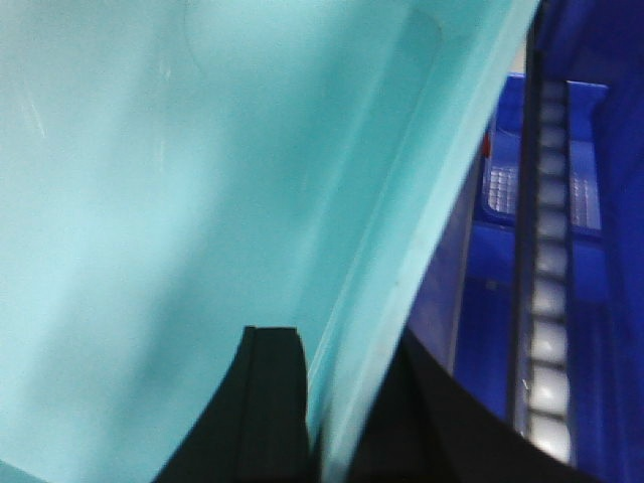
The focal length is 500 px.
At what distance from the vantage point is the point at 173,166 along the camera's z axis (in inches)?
7.95

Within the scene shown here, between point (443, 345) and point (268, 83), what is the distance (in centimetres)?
22.6

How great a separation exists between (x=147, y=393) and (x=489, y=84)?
0.17 metres

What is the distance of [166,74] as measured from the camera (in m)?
0.20

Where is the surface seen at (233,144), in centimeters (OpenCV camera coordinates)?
(-3.6, -3.3, 20.3)

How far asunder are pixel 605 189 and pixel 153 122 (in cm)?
42.1

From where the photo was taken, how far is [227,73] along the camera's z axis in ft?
0.66

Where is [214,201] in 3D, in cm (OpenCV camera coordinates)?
(-4.3, -0.9, 20.2)

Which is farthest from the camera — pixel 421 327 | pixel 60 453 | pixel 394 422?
pixel 421 327

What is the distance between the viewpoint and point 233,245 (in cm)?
20.3

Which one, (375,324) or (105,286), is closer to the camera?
(375,324)

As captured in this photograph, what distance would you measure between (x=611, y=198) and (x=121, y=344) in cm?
42.9

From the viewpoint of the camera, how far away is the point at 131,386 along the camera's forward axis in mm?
202

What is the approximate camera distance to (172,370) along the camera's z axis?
0.666ft

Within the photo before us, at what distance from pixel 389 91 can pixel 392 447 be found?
0.15m

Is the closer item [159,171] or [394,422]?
[394,422]

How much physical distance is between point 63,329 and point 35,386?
0.080 ft

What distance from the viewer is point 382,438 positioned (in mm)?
83

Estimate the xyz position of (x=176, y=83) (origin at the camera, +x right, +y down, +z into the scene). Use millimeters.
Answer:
(-59, -58, 203)

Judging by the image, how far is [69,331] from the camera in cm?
19.9

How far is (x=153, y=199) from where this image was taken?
200mm

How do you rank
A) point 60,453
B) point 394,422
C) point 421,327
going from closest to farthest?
point 394,422 < point 60,453 < point 421,327

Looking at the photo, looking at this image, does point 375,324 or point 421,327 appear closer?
point 375,324
